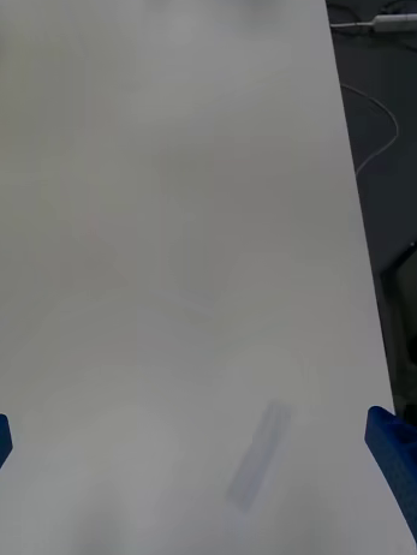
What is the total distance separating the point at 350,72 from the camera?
196.9 centimetres

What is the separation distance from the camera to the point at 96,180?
0.466m

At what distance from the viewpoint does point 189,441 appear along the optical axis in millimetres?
345

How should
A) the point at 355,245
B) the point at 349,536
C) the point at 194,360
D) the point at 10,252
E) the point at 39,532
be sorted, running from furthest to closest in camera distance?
the point at 355,245, the point at 10,252, the point at 194,360, the point at 349,536, the point at 39,532

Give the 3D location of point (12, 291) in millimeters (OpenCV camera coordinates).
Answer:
(-166, 12, 394)

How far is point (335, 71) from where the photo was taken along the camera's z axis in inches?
23.43

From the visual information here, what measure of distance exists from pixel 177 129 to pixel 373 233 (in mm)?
1205

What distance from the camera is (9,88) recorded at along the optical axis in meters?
0.524

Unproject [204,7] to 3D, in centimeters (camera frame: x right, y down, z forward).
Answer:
(-0.5, -36.0, 63.9)

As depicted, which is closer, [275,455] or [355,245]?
[275,455]

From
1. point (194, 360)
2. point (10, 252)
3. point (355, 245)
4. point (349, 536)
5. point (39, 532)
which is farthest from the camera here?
point (355, 245)

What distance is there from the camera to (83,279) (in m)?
0.408

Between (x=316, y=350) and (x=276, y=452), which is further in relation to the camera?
(x=316, y=350)

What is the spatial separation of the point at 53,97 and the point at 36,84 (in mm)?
30

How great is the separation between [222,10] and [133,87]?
0.651 ft

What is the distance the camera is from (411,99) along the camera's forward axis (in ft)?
6.272

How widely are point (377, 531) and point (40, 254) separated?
13.64 inches

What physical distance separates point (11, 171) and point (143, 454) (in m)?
0.304

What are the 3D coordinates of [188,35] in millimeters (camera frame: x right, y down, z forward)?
(-26, -306, 604)

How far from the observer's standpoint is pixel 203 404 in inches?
14.22

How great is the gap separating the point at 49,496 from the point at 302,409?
0.642ft

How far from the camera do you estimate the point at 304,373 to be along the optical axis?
1.260 ft

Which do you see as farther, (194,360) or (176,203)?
(176,203)
